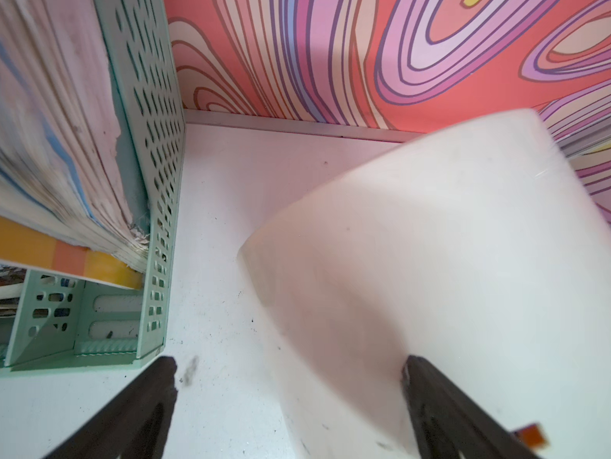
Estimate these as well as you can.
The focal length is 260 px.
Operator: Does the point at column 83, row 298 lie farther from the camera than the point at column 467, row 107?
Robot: No
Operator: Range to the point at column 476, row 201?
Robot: 116mm
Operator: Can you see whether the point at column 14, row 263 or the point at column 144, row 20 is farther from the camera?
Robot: The point at column 144, row 20
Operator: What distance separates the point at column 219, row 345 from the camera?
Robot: 286mm
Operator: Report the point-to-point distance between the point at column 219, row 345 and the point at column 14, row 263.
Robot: 218mm
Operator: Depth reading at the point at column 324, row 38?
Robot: 304mm
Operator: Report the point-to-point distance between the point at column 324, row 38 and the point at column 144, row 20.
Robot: 208mm
